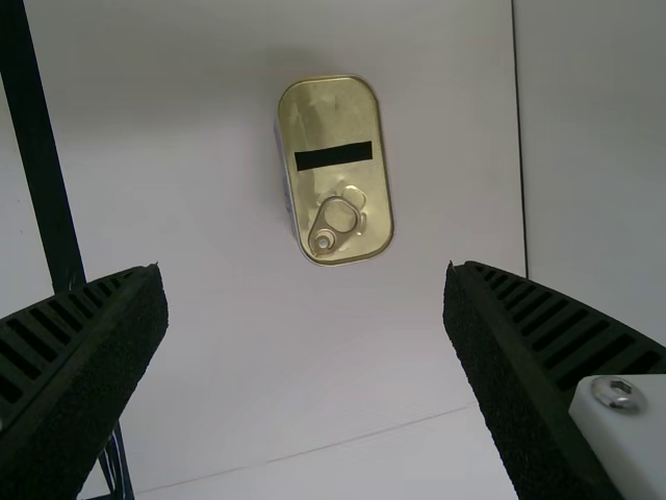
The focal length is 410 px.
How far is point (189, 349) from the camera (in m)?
0.263
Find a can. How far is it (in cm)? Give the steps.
Pixel: (327, 125)
Endpoints: (321, 77), (346, 262)
Apparent size = √((346 - 321)² + (262 - 77)²) = 187 px
Real size ≈ 10.0 cm
Depth = focal length × real size / apparent size = 410 × 10.0 / 187 = 21.9 cm
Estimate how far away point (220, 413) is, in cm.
27.2
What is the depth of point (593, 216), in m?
0.250
